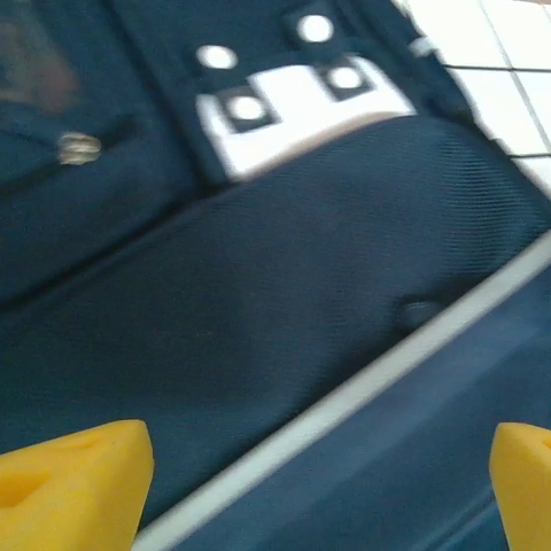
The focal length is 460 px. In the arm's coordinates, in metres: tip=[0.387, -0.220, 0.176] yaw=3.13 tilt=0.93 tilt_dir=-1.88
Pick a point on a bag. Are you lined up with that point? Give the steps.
Bag: pixel (326, 287)
Where the gripper would land if it went straight down: (206, 463)
Offset right in the image ≈ 0.032 m
Offset up in the image ≈ 0.068 m
Image right, in the arm's axes = (cos(yaw), sin(yaw)) = (cos(3.13), sin(3.13)) = (-1.000, 0.012)
Image up, in the arm's axes = (-sin(yaw), cos(yaw)) = (-0.012, -1.000)
Move = offset right * image right + offset up * image up = 0.032 * (-1.000, 0.012) + 0.068 * (-0.012, -1.000) = (-0.033, -0.068) m
Target = tip + move = (0.387, -0.220) + (-0.033, -0.068) = (0.354, -0.288) m
Distance to move = sqrt((-0.033)^2 + (-0.068)^2) = 0.076 m
Lined up (within 0.02 m)? 0.076 >= 0.02, so no
